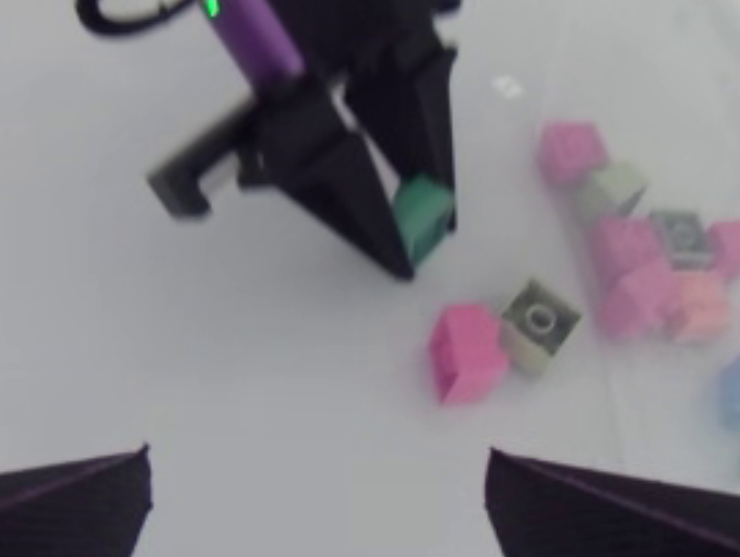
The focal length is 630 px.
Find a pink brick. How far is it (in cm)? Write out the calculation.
Location: (464, 352)
Opposite edges: (454, 304), (478, 400)
Apparent size = √((478 − 454)² + (400 − 304)²) = 99 px
Physical size ≈ 4.1 cm
Depth = focal length × physical size / apparent size = 630 × 4.1 / 99 = 26.1 cm
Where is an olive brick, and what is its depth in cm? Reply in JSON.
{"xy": [544, 322], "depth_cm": 26.5}
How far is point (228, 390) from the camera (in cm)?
25.9
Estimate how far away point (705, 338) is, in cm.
20.5
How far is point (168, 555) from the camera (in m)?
0.22
